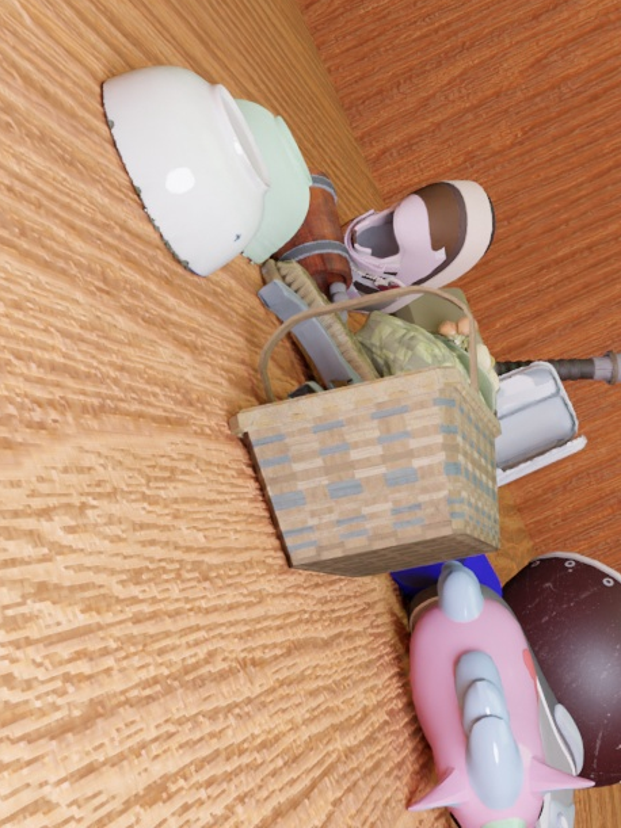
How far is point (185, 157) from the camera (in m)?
0.835
